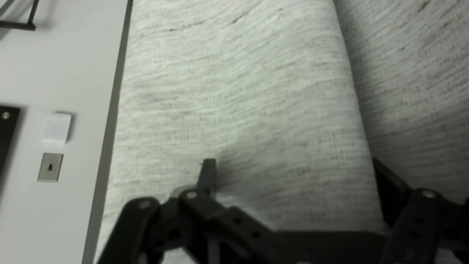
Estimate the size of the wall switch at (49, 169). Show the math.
True size ≈ 11.3 cm
Endpoints: (47, 181), (53, 153)
Size in the image = sqrt((53 - 47)^2 + (181 - 153)^2) = 29 px
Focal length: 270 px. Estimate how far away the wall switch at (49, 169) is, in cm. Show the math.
Distance from the camera = focal length * true size / size in the image = 270 * 11.3 / 29 = 105.2 cm
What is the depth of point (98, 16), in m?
1.397
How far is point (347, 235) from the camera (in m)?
0.093
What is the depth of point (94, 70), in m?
1.286
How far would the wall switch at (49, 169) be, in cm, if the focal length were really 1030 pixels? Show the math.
Distance from the camera = focal length * true size / size in the image = 1030 * 11.3 / 29 = 401.3 cm
